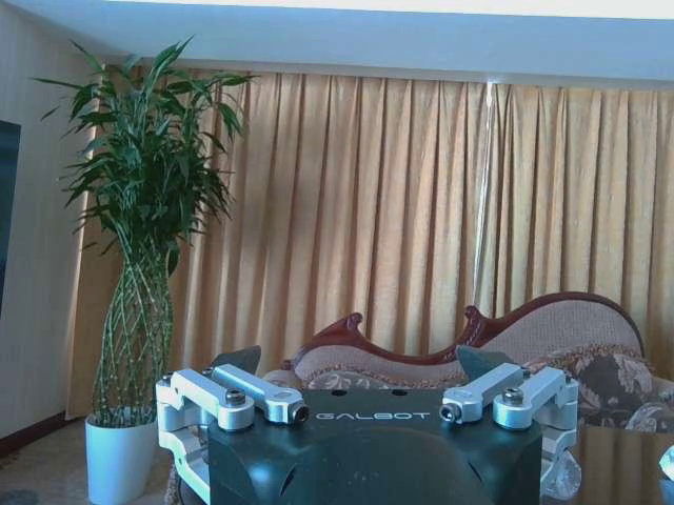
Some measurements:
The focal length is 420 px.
Point (523,306) is it farther from camera than point (404,223)?
A: No
B: Yes
Answer:
A
Could you work out the distance between point (404,223) and point (656,259)?
A: 5 feet
B: 18 feet
C: 8 feet
D: 12 feet
Answer:
A
Give me the range from the camera to point (582,132).
A: 14 feet
B: 24 feet
C: 41 feet
D: 8 feet
Answer:
D
